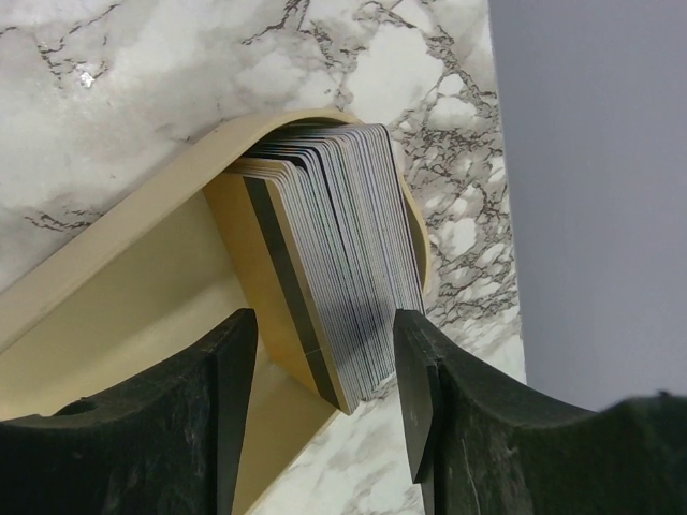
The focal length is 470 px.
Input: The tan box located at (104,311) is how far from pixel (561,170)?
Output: roughly 25.8 cm
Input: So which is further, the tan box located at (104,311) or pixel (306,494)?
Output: pixel (306,494)
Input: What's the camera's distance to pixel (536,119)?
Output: roughly 27.5 cm
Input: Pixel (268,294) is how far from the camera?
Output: roughly 16.2 cm
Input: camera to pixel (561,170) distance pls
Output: roughly 28.2 cm
